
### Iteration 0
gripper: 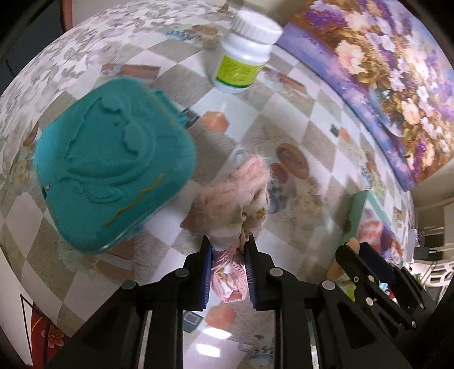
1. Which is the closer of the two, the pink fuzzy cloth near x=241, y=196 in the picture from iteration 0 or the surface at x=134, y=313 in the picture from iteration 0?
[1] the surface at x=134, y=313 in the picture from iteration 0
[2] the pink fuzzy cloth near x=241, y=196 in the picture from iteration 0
1
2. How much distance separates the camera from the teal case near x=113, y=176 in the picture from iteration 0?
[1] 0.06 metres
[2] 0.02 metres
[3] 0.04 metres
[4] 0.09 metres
1

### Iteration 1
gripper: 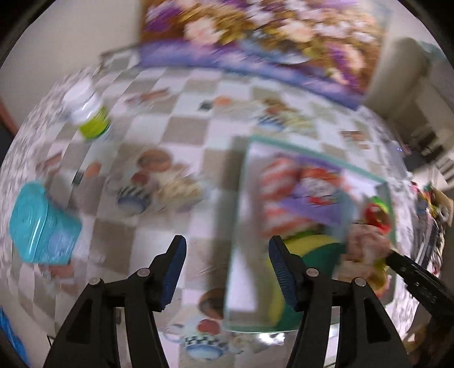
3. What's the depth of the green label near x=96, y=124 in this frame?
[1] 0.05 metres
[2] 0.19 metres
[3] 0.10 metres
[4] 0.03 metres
2
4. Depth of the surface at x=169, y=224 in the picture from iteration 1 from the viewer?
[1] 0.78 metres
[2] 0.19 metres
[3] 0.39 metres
2
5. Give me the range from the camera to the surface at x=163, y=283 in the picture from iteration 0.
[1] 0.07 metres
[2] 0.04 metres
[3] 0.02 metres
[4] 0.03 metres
1
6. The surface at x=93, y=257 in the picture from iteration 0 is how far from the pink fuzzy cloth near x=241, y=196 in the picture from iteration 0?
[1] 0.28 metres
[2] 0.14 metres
2
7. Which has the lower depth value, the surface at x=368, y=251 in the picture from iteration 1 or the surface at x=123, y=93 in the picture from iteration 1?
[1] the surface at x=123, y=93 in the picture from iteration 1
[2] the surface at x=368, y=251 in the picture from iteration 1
2
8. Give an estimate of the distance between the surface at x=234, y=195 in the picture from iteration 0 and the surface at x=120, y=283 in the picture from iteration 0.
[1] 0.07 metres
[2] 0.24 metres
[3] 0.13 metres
3
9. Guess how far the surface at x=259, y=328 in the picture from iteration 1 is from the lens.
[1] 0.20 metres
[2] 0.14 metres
2
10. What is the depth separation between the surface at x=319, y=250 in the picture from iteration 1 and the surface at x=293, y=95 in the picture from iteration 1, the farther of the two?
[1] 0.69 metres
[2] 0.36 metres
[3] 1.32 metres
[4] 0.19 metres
4
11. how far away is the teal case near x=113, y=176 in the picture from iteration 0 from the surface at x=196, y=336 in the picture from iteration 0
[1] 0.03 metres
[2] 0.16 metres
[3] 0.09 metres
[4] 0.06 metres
2
